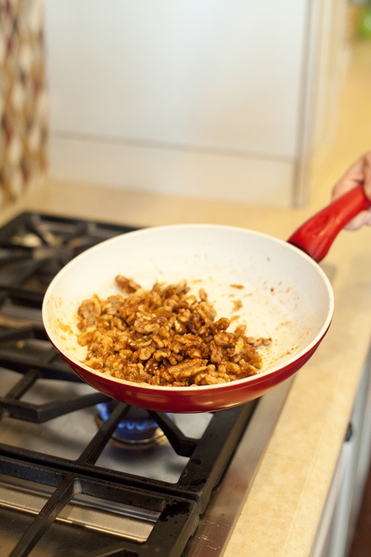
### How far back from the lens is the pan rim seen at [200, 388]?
0.812 m.

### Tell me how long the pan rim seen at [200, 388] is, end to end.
0.260 m.

